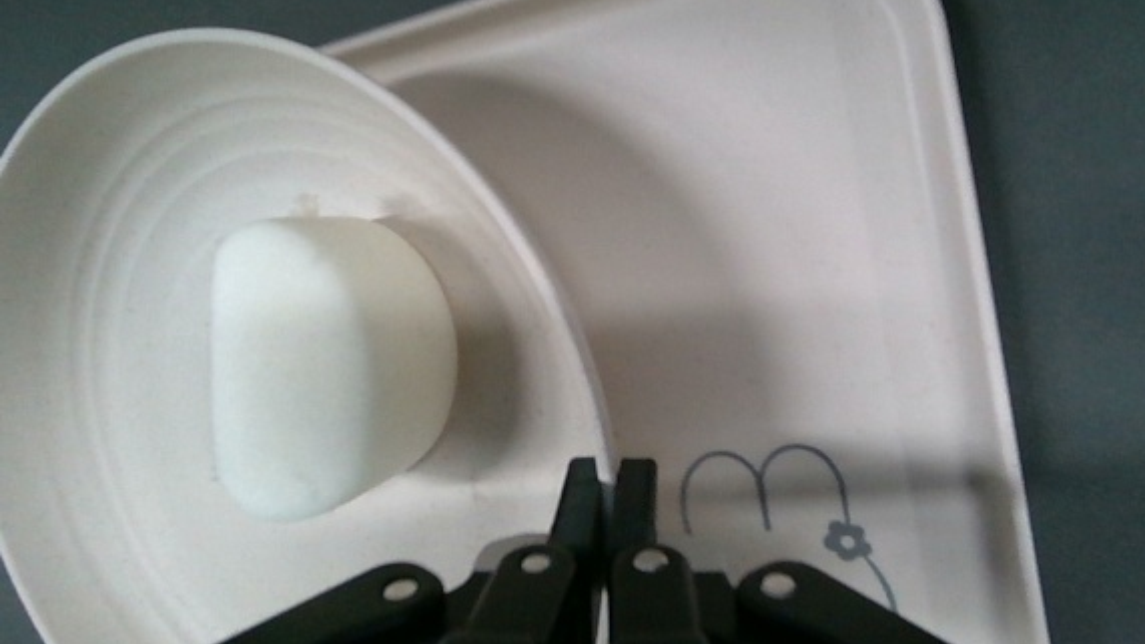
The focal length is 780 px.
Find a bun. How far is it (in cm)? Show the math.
Position in the image: (323, 368)
Opposite edges: (332, 217), (332, 508)
Apparent size = 508 - 217 = 291 px
Actual size ≈ 5.9 cm
Depth = focal length · actual size / apparent size = 780 · 5.9 / 291 = 15.8 cm
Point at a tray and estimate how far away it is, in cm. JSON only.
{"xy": [805, 219], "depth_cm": 17.4}
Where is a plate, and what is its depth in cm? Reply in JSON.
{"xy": [121, 422], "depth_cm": 21.5}
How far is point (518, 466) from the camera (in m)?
0.186
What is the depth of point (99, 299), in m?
0.209
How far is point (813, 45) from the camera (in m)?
0.170
